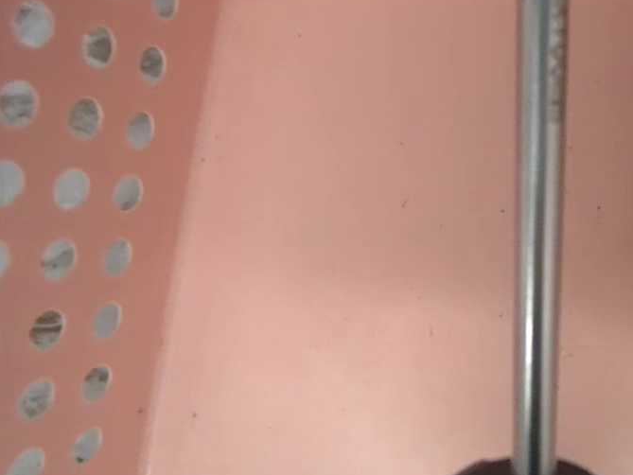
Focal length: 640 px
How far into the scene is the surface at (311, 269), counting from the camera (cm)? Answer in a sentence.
The distance between the lens and the surface at (311, 269) is 18.2 centimetres.
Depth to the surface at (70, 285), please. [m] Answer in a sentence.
In this image, the depth of the surface at (70, 285) is roughly 0.170 metres.
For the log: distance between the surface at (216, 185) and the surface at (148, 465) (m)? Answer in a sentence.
The distance of the surface at (216, 185) from the surface at (148, 465) is about 0.075 metres.
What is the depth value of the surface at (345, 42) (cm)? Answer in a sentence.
The estimated depth of the surface at (345, 42) from the camera is 17.6 centimetres.
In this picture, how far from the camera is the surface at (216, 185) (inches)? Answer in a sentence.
The z-distance from the camera to the surface at (216, 185) is 7.5 inches.
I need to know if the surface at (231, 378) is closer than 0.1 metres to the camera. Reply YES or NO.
NO.
